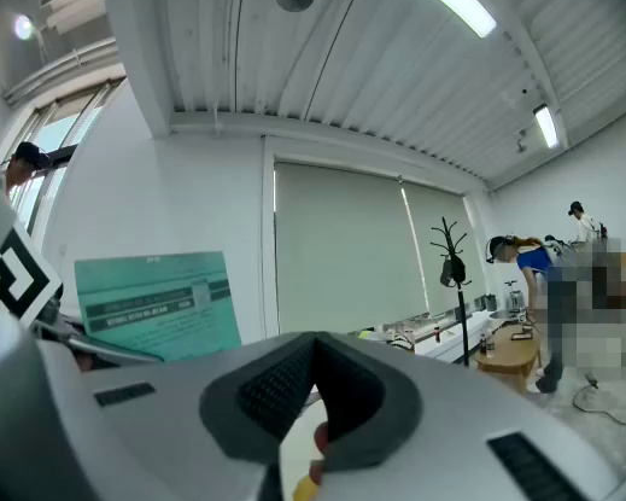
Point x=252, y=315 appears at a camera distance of 123 cm.
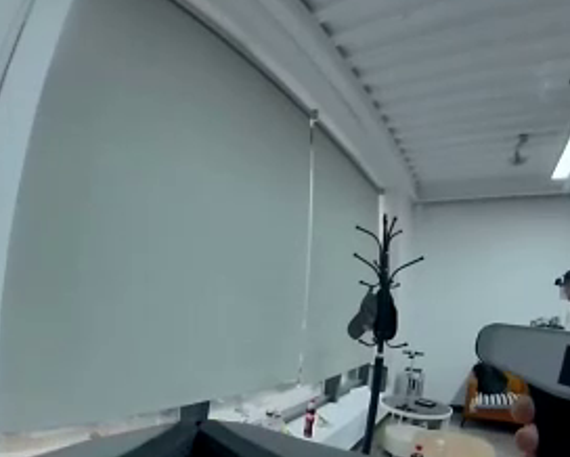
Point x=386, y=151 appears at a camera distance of 302 cm.
